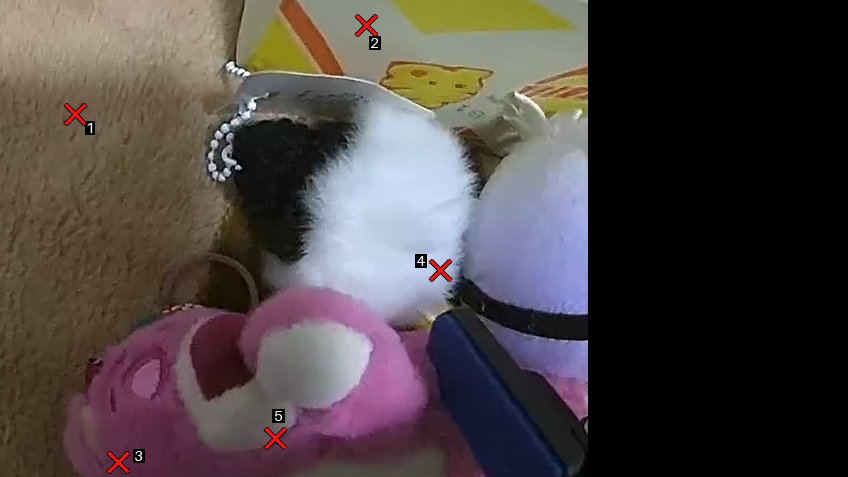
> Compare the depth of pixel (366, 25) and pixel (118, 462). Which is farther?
Pixel (366, 25) is the more distant one.
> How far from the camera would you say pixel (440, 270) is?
I'd say 12.4 centimeters.
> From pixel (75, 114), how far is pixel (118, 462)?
Around 9.3 centimeters.
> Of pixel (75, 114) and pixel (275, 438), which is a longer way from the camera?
My answer is pixel (75, 114).
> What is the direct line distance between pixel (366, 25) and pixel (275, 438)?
Straight line: 9.2 centimeters.
